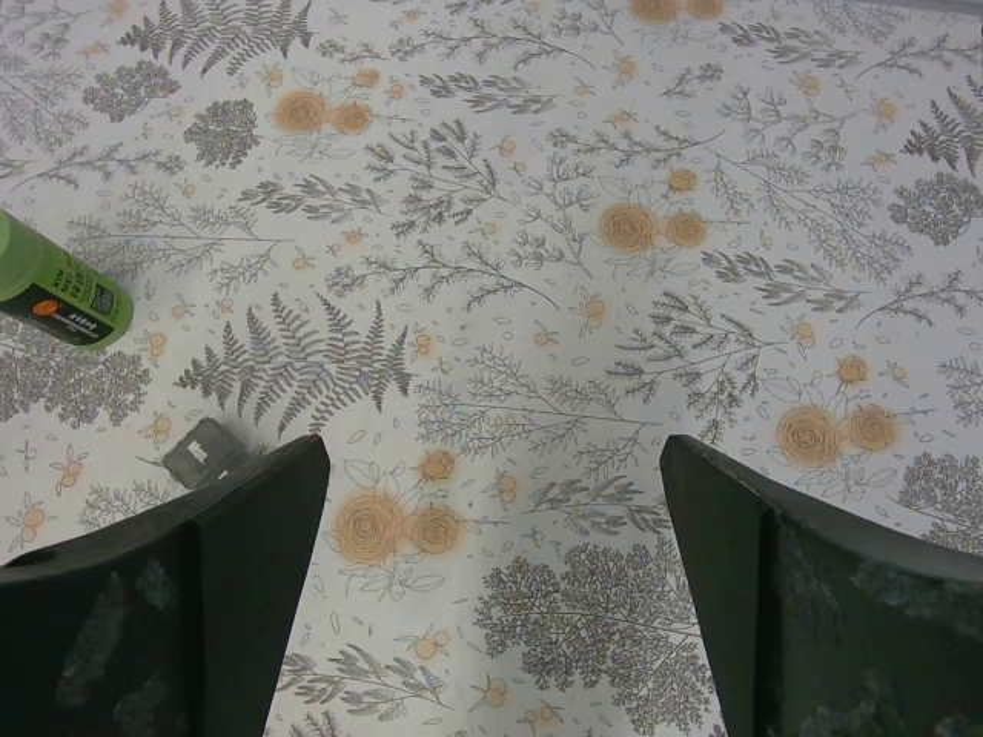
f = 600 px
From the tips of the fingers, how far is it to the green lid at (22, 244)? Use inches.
12.5 in
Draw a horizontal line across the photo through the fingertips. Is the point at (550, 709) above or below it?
below
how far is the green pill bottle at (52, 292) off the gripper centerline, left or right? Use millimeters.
255 mm to the left
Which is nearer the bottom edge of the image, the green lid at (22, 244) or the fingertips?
the fingertips
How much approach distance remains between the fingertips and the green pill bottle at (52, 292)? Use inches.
7.0 in
